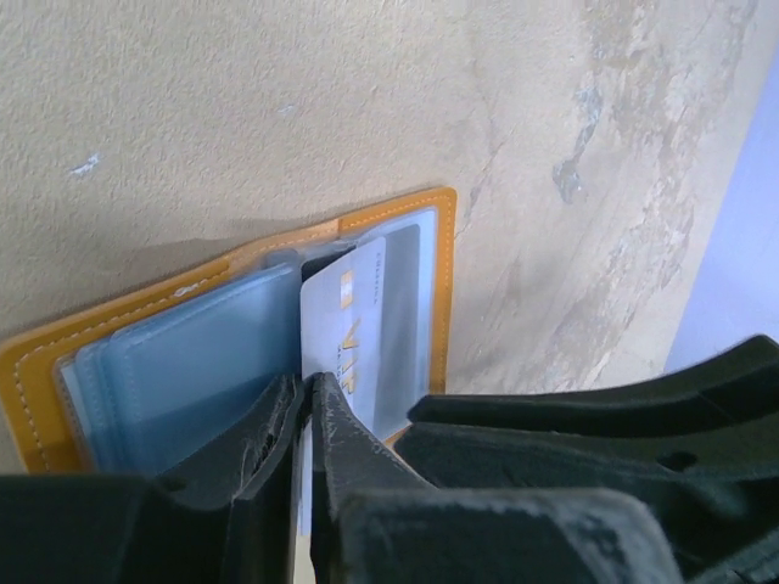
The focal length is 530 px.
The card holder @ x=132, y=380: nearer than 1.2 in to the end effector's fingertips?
Nope.
